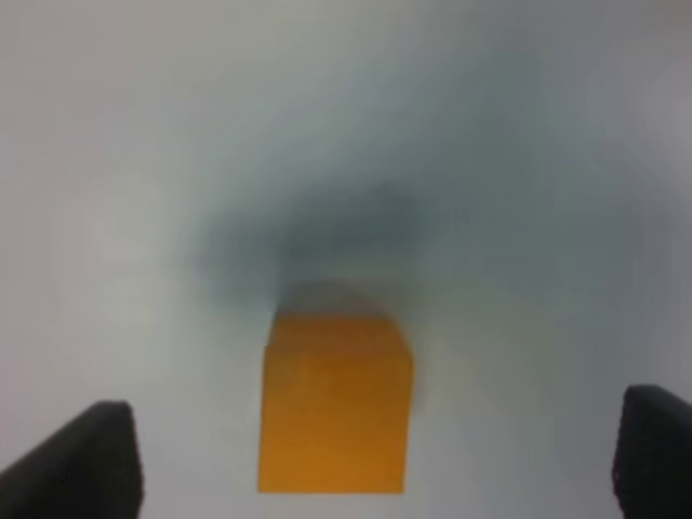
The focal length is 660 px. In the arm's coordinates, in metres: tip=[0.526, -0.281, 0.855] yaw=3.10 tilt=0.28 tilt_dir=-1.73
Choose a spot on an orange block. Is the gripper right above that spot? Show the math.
Orange block: at (335, 399)
Spot straight below the gripper: (345, 354)
Offset right in the picture: about -0.002 m
Offset up in the picture: about -0.012 m
Picture right, in the arm's axes = (cos(yaw), sin(yaw)) = (cos(3.10), sin(3.10)) = (-0.999, 0.042)
Picture up, in the arm's axes = (-sin(yaw), cos(yaw)) = (-0.042, -0.999)
Move = offset right * picture right + offset up * picture up = -0.002 * (-0.999, 0.042) + (-0.012) * (-0.042, -0.999) = (0.003, 0.012) m
Goal = tip + move = (0.526, -0.281) + (0.003, 0.012) = (0.529, -0.269) m
Distance to move = sqrt(0.003^2 + 0.012^2) = 0.012 m
Lined up (within 0.02 m)? 0.012 < 0.02, so yes
